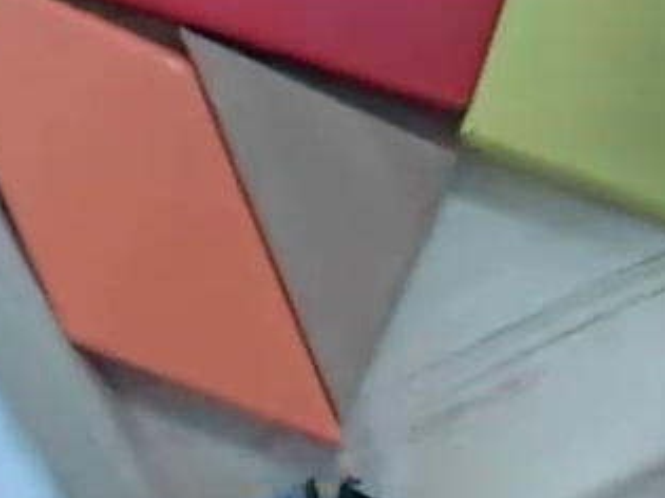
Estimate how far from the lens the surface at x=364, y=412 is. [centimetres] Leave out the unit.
12.1
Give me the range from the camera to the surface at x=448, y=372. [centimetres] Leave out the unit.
12.1
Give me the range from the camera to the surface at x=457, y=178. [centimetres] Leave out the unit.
12.1
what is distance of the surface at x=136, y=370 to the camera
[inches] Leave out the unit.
4.6
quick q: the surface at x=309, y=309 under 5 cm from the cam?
no
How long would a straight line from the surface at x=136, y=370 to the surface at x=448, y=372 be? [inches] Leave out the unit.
1.5
